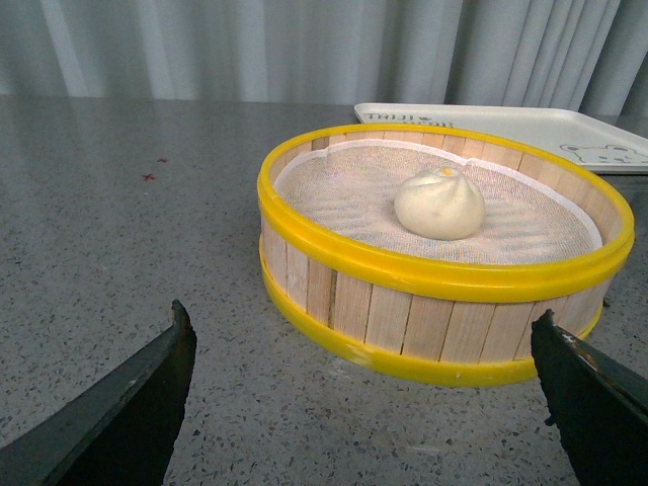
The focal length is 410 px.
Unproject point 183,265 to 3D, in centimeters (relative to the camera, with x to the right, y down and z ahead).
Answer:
(-9.4, 1.1, 27.2)

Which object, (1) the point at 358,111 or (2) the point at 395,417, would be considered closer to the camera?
(2) the point at 395,417

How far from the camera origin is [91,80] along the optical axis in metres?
0.668

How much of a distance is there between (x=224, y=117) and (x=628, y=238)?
0.541 m

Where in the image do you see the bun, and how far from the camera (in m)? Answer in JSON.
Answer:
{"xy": [439, 203], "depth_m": 0.250}

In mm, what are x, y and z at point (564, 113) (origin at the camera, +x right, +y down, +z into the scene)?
(414, -232, 688)

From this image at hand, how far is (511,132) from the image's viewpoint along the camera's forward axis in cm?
60.5

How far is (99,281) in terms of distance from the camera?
0.831 feet

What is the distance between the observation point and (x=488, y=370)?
0.190 meters

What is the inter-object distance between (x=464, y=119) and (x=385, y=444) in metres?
0.594

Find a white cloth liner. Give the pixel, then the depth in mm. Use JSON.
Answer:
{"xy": [334, 192], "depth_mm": 309}

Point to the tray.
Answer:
(525, 128)

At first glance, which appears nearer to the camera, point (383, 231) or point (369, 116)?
point (383, 231)

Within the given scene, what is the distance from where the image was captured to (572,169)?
279 millimetres

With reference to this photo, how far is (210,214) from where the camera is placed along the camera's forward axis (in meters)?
0.336

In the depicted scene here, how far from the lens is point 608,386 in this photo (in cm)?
7.5

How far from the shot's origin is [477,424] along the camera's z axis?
0.588ft

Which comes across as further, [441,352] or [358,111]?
[358,111]

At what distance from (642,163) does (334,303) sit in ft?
1.629

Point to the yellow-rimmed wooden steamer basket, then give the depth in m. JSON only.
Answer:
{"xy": [405, 308], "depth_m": 0.177}

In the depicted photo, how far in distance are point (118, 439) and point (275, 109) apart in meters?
0.654

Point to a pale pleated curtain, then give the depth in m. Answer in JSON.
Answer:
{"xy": [304, 50], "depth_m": 0.685}
